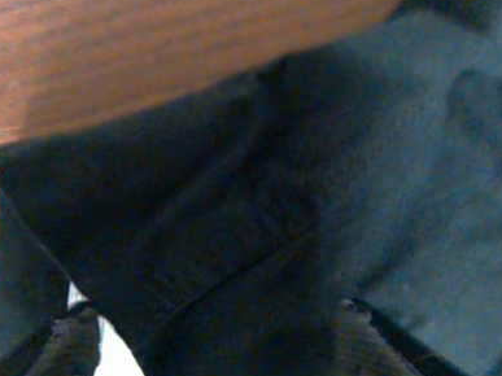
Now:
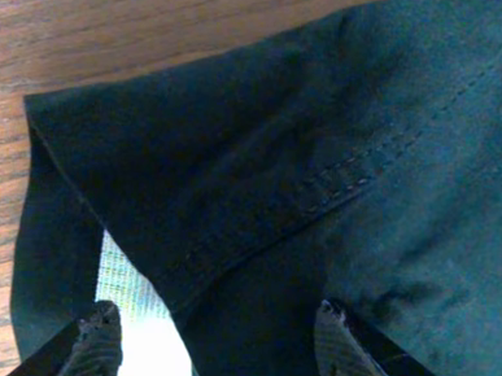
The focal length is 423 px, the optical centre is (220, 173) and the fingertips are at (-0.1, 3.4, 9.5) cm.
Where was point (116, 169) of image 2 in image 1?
[73, 216]
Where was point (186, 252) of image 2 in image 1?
[144, 292]
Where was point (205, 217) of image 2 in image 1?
[161, 257]
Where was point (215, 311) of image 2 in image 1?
[174, 347]
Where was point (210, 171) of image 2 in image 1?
[163, 213]
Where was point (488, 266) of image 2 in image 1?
[444, 289]
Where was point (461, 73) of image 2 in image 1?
[400, 109]
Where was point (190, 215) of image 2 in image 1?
[146, 256]
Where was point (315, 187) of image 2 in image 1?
[266, 222]
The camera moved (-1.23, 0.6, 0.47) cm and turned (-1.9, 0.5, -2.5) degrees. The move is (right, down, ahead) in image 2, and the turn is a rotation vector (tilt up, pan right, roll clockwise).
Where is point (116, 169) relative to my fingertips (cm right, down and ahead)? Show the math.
In image 1: (73, 216)
Lens distortion: small
Corrected for the turn = (73, 216) rotated by (1.9, -0.5, 2.5) degrees = (68, 195)
Disparity in x = 68 - 116 = -48 px
Pixels from centre = 68 - 220 = -152 px
Depth = (focal length × move right - pixels from centre × move ahead) / disparity = (423 × (-1.23) - (-152) × 0.47) / (-48) = (-520.29 - (-71.44)) / (-48) = -448.85 / (-48) = 9.4 cm
Right of the camera = (x - centre x) × depth / focal length = (116 - 220) × 9.4 / 423 = -2.3 cm
Down from the camera = (y - centre y) × depth / focal length = (169 - 173) × 9.4 / 423 = -0.1 cm
Offset = (right, down, depth) - fingertips = (-2.3, -0.1, 9.4) - (-0.1, 3.4, 9.5) = (-2.2, -3.5, -0.1) cm
Between the fingers? no
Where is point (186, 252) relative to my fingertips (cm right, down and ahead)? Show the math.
In image 1: (144, 292)
Lens distortion: small
Corrected for the turn = (144, 292) rotated by (1.9, -0.5, 2.5) degrees = (136, 274)
Disparity in x = 136 - 186 = -50 px
Pixels from centre = 136 - 220 = -84 px
Depth = (focal length × move right - pixels from centre × move ahead) / disparity = (423 × (-1.23) - (-84) × 0.47) / (-50) = (-520.29 - (-39.48)) / (-50) = -480.81 / (-50) = 9.6 cm
Right of the camera = (x - centre x) × depth / focal length = (186 - 220) × 9.6 / 423 = -0.8 cm
Down from the camera = (y - centre y) × depth / focal length = (252 - 173) × 9.6 / 423 = 1.8 cm
Offset = (right, down, depth) - fingertips = (-0.8, 1.8, 9.6) - (-0.1, 3.4, 9.5) = (-0.7, -1.6, 0.1) cm
Between the fingers? maybe
